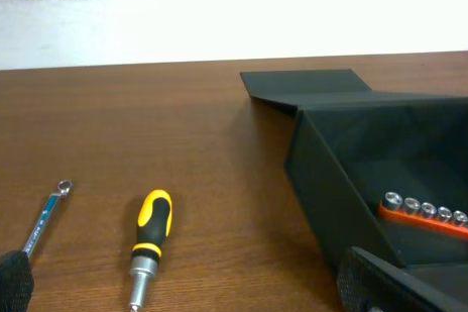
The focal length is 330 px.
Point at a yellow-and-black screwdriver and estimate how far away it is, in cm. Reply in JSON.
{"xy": [156, 214], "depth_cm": 29.0}
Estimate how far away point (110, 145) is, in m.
0.41
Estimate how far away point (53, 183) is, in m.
0.36
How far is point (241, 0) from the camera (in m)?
0.55
